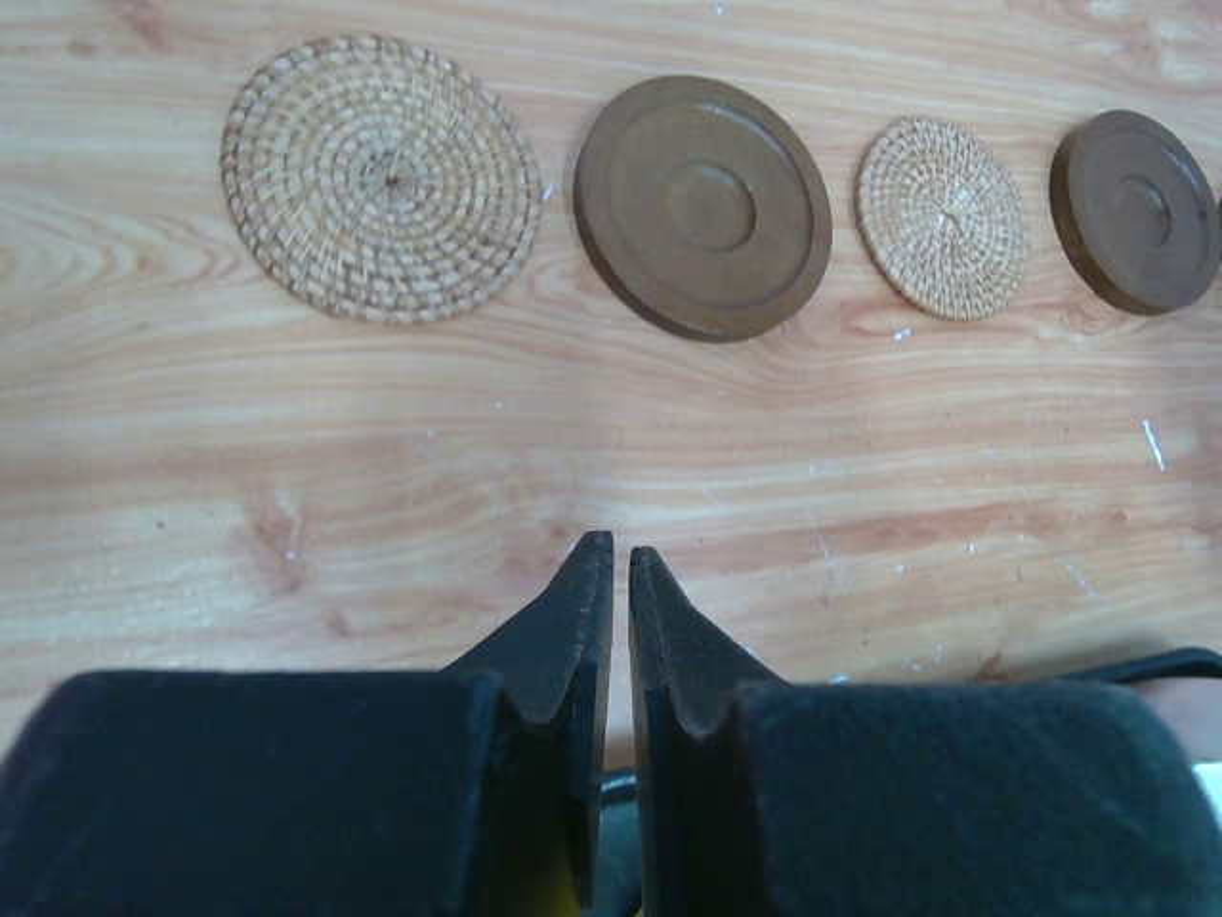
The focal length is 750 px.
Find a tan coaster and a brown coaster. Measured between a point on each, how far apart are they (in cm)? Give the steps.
Tan coaster: pixel (379, 176), depth ≈ 25.8 cm
Brown coaster: pixel (701, 195), depth ≈ 29.9 cm
Offset in the image plane ≈ 11.7 cm
Depth offset = 29.9 − 25.8 = 4.1 cm
Distance = √(offset in the image plane² + depth offset²) = √(11.7² + 4.1²) = 12.4 cm
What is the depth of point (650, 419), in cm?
28.3
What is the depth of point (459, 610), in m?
0.25
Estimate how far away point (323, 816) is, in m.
0.03
